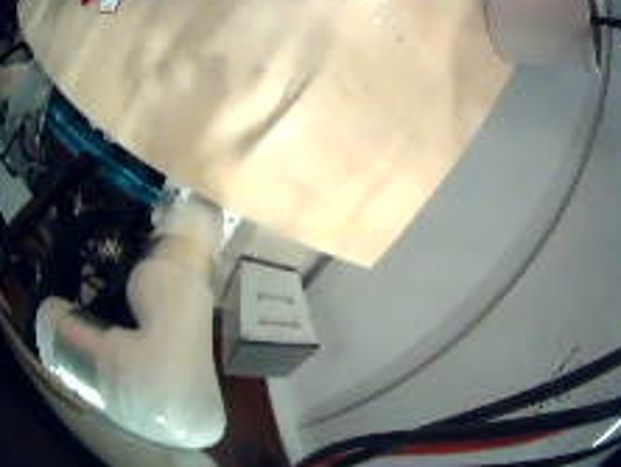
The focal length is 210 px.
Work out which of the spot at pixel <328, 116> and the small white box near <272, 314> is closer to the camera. The spot at pixel <328, 116>
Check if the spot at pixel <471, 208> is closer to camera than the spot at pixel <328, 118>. No
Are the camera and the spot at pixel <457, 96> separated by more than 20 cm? Yes
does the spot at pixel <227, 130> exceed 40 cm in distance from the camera No
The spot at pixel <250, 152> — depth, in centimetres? 26.2 cm
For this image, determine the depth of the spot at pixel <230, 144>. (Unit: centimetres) 25.1 cm
